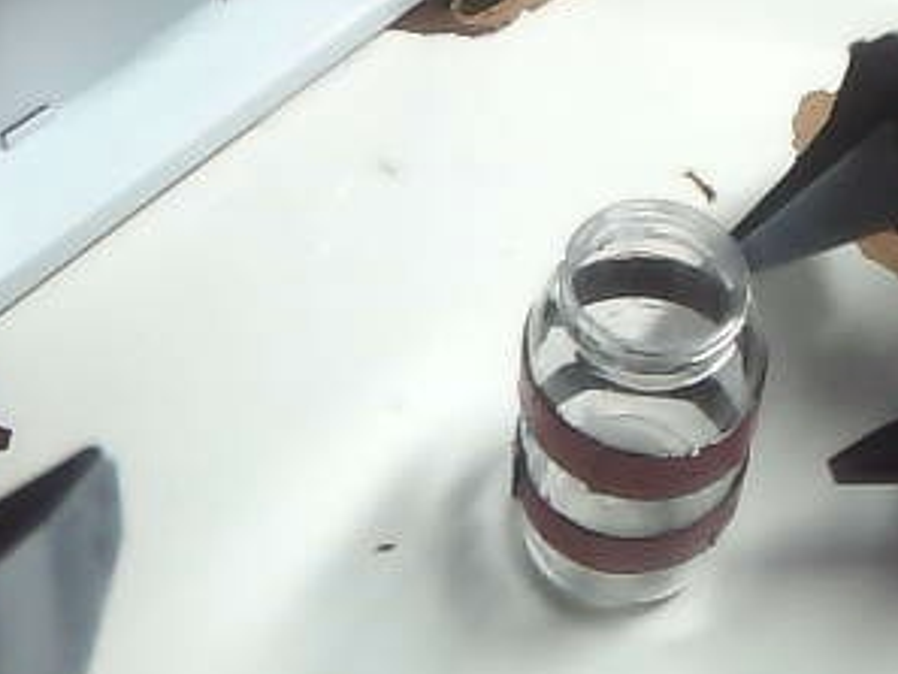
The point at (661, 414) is 9.9 cm above the table.
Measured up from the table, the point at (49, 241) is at 1.6 cm.
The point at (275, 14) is 1.8 cm above the table.
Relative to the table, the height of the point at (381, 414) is 0.0 cm.
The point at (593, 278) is 11.2 cm above the table.
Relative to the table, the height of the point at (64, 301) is 0.0 cm.
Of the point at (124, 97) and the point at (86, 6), the point at (124, 97) is lower.
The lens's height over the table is 38.1 cm.
